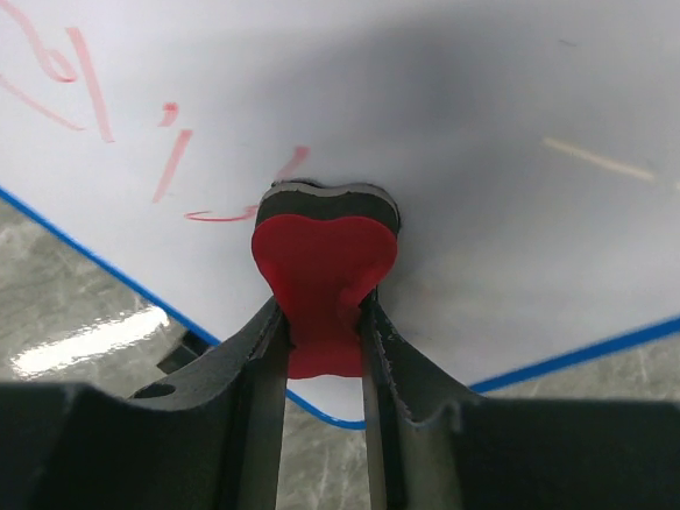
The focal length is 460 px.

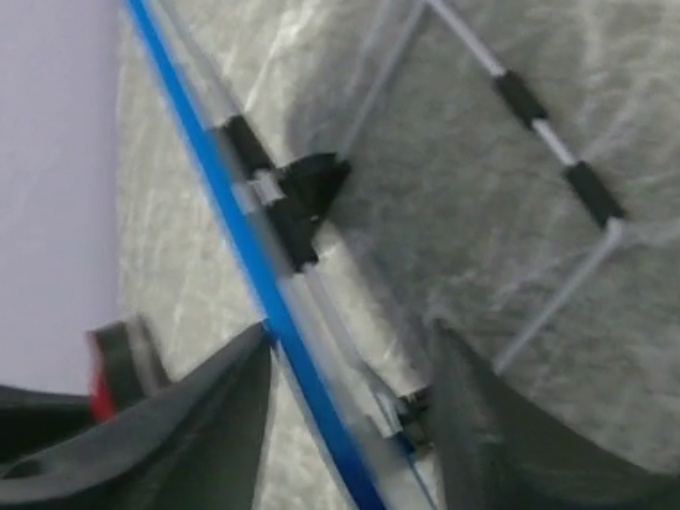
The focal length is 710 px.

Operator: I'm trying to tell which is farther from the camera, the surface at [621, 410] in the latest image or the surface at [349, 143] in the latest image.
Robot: The surface at [349, 143] in the latest image.
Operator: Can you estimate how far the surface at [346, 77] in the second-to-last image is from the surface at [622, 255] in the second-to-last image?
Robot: Roughly 8.6 cm.
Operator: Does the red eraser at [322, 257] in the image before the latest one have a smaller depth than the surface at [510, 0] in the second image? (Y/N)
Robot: Y.
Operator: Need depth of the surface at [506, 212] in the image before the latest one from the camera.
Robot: Roughly 12.6 cm.
